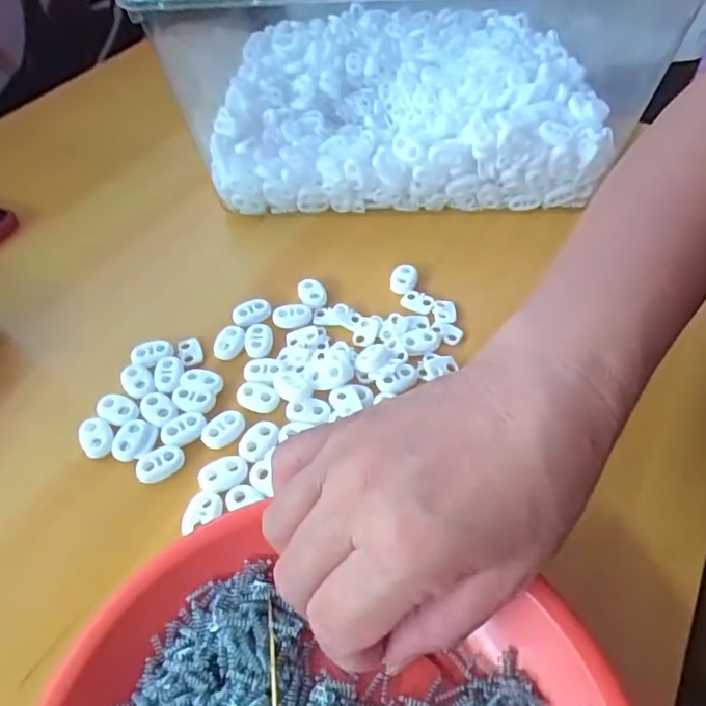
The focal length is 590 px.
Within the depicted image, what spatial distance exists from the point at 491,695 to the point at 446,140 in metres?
0.299

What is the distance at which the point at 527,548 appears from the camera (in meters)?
0.178

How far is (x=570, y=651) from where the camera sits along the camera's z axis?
202 mm

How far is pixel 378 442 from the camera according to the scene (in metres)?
0.192

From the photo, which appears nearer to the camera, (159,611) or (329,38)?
(159,611)

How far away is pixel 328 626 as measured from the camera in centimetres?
17.9

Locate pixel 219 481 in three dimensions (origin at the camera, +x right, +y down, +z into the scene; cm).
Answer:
(-6.2, 5.9, 27.0)

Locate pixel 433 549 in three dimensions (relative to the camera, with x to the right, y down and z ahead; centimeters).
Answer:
(2.3, 5.6, 16.8)

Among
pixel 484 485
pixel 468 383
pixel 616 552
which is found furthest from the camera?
pixel 616 552

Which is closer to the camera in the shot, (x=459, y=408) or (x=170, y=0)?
(x=459, y=408)

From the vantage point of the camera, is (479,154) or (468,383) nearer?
(468,383)

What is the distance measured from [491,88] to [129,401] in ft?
1.049

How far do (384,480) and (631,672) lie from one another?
12.8cm

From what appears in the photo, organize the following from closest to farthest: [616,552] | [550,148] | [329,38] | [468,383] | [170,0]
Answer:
[468,383]
[616,552]
[170,0]
[550,148]
[329,38]

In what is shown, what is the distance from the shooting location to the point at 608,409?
188 mm

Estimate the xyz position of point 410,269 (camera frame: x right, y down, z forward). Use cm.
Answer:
(3.5, -5.0, 35.2)

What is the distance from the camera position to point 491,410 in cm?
18.7

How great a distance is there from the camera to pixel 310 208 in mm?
393

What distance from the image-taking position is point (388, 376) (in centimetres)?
30.1

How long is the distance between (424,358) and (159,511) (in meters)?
0.151

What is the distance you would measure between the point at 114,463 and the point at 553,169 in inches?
11.92

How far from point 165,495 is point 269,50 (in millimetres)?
387

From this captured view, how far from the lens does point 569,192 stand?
376mm
